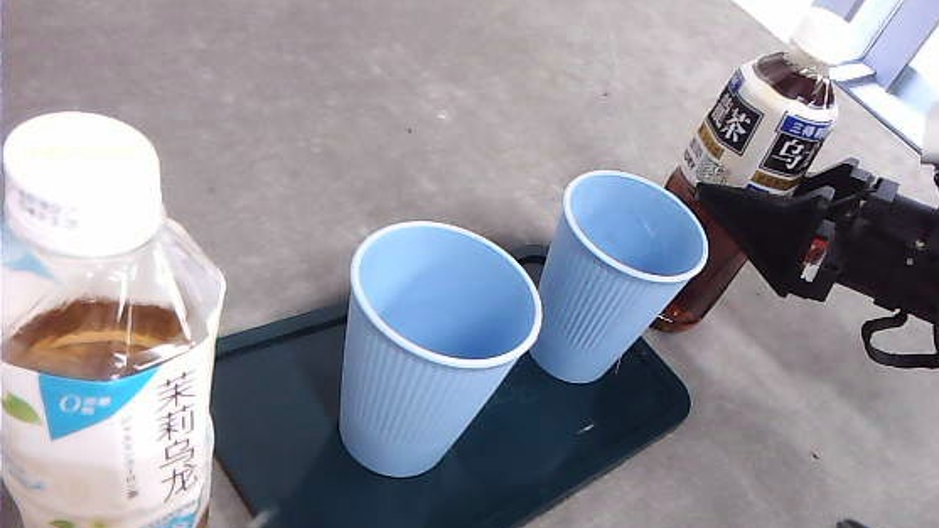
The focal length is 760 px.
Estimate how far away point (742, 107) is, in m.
0.416
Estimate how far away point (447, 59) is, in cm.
63.1
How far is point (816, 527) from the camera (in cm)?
46.3
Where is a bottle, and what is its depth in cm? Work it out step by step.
Pixel: (759, 142)
Edge pixels: (694, 137), (781, 195)
Size in the image = √((781 - 694)² + (195 - 137)²) = 105 px
True size ≈ 6.0 cm
Depth = focal length × true size / size in the image = 760 × 6.0 / 105 = 43.4 cm
